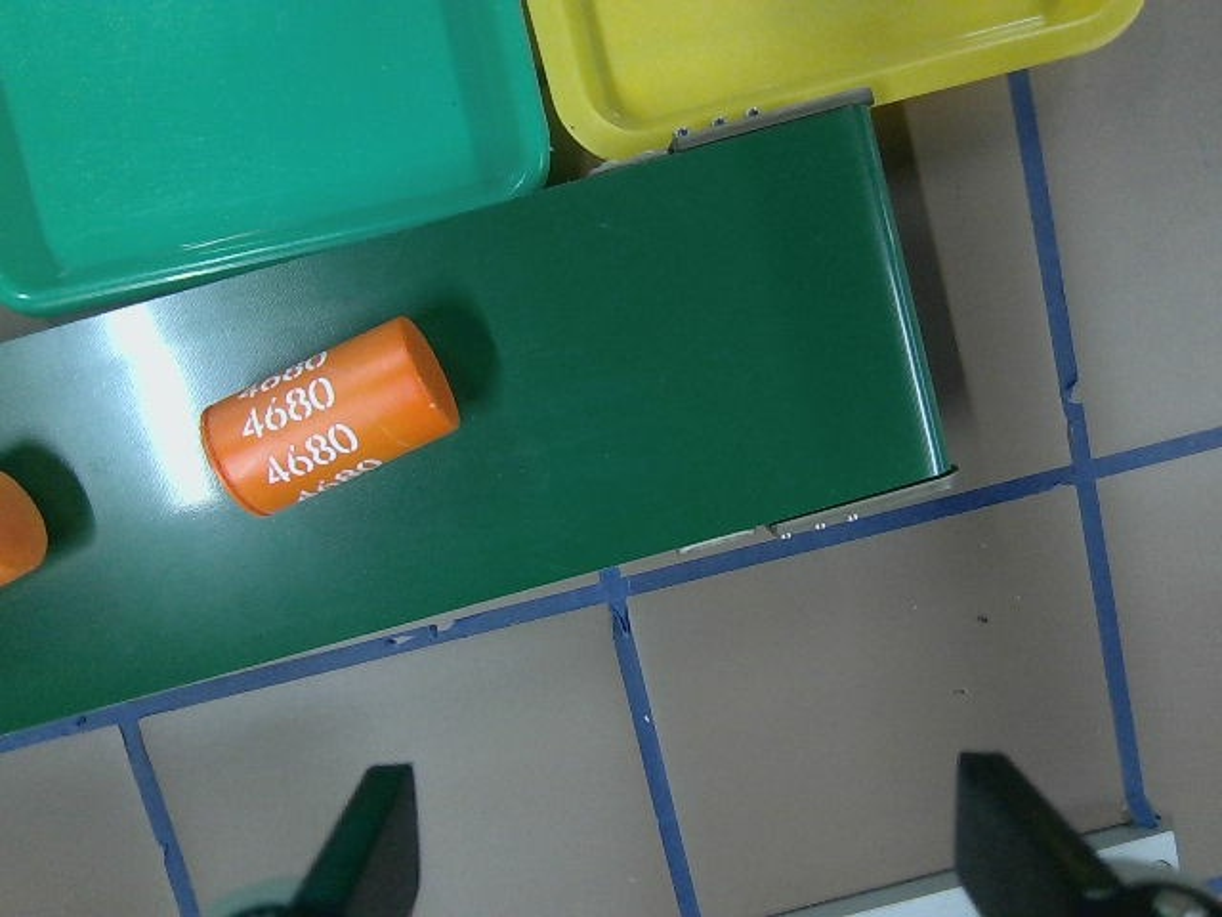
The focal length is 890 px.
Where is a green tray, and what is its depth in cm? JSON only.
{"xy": [676, 339], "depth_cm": 34.7}
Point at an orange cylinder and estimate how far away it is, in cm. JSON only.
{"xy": [291, 438], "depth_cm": 32.1}
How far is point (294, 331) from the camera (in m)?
0.344
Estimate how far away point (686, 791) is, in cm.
45.0
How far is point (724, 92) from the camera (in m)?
0.402
